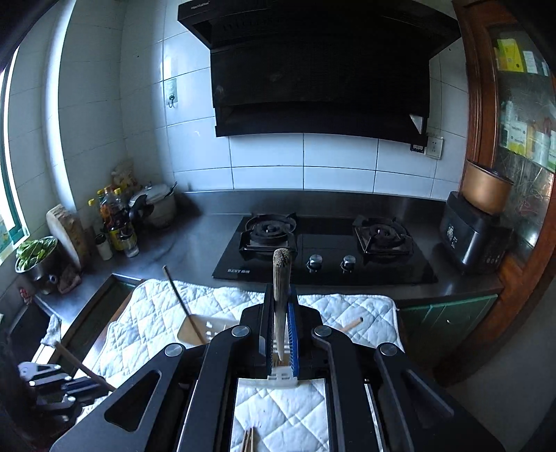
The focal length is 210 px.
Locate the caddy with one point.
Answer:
[205, 330]

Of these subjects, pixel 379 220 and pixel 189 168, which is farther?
pixel 189 168

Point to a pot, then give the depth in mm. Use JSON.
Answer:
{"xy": [159, 208], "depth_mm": 876}

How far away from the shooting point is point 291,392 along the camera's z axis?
1.057 feet

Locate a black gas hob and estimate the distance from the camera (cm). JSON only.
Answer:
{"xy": [323, 247], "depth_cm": 76.2}

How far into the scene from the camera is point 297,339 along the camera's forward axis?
7.6 cm

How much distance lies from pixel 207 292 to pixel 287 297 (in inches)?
20.01

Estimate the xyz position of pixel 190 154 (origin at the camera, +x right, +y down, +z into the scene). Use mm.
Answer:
(-421, -399, 926)

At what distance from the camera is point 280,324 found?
11.2cm

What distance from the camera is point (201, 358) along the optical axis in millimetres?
69

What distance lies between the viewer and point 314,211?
971 millimetres

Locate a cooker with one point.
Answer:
(476, 226)

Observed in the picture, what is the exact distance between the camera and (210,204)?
40.10 inches

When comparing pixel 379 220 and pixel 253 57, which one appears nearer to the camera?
pixel 253 57

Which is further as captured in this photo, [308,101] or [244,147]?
[244,147]

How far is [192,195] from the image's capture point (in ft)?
3.294

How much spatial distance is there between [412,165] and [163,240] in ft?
3.854

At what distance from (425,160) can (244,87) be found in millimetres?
851

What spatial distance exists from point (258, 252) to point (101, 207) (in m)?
0.722

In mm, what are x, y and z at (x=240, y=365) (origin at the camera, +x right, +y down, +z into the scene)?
(-13, 45, 65)

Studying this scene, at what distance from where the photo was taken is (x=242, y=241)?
75.4 cm
